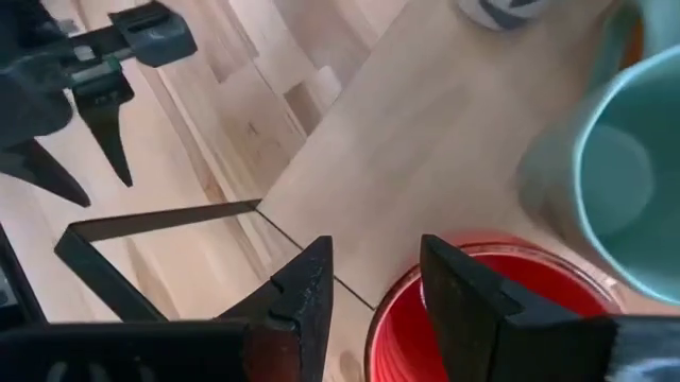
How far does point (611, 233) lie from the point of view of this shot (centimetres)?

19 cm

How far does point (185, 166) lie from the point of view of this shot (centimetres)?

30 cm

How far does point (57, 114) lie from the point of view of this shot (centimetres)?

14 cm

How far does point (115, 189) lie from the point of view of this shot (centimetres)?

32 cm

